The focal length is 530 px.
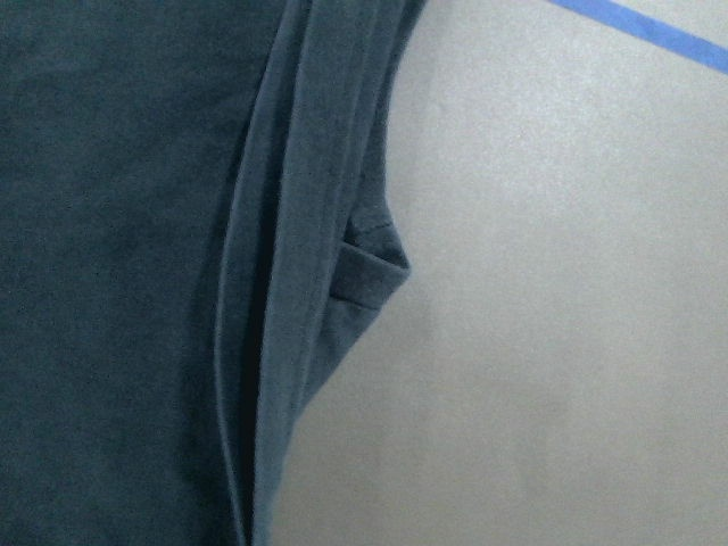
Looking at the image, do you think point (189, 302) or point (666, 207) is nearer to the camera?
point (189, 302)

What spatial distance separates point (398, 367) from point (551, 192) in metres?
0.082

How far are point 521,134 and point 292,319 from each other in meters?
0.105

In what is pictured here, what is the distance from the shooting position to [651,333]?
18.2 cm

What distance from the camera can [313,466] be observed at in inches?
6.46

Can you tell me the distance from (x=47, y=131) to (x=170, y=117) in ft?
0.125

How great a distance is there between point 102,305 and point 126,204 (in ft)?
0.105

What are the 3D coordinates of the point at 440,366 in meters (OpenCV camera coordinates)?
(0.025, 0.031, 0.173)

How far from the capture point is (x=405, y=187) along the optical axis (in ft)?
0.592

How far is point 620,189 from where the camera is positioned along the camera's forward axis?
7.43 inches

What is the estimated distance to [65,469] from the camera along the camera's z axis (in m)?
0.152

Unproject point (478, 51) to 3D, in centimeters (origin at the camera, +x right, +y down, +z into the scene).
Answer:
(4.1, -8.0, 19.0)

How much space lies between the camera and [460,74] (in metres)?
0.188

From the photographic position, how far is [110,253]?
0.162m

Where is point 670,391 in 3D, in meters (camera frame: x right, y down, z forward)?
(0.104, 0.041, 0.180)

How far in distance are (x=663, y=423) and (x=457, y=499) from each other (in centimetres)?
7.5

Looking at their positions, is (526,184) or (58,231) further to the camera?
(526,184)

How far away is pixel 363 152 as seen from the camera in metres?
0.172

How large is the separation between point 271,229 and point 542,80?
0.113 metres

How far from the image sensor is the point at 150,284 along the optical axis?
0.162 m
